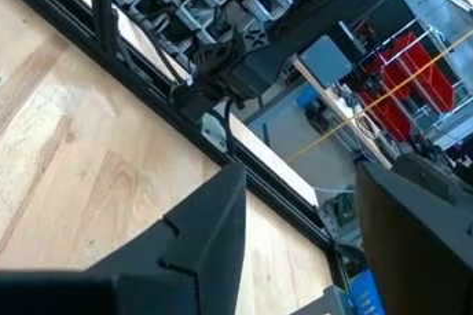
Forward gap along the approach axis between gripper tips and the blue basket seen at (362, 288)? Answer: Approximately 206 mm.
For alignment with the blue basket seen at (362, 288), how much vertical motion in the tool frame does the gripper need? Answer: Down 227 mm.
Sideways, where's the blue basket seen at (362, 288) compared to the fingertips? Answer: Right 80 mm.
